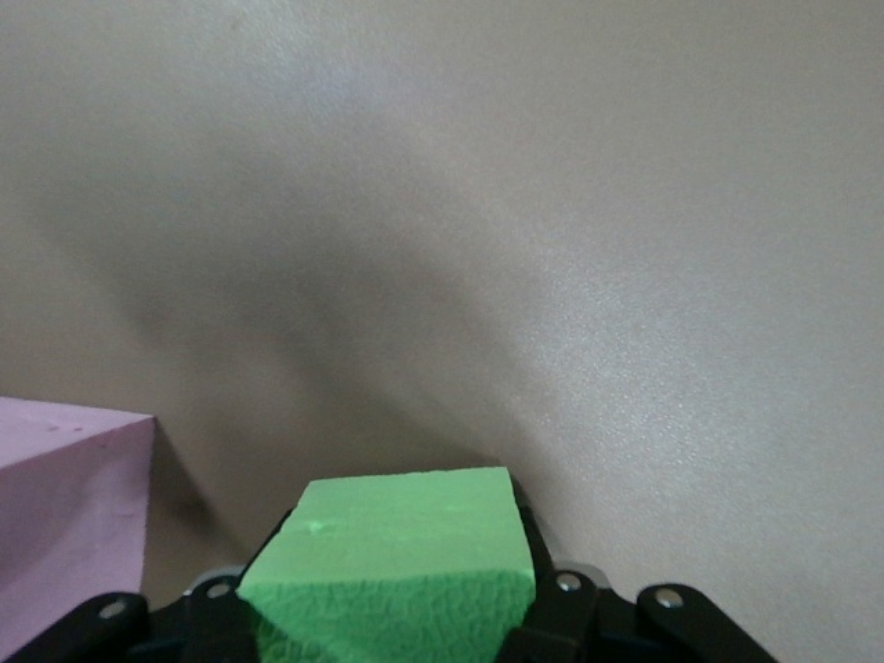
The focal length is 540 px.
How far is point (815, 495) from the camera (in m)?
0.163
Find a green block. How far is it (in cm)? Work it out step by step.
Pixel: (397, 567)
Edge pixels: (252, 565), (532, 565)
Apparent size = 532 - 252 = 280 px
Actual size ≈ 6.0 cm
Depth = focal length * actual size / apparent size = 540 * 6.0 / 280 = 11.6 cm
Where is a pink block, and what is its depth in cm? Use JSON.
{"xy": [75, 463], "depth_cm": 13.8}
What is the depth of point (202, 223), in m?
0.168
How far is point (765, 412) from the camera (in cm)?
16.2
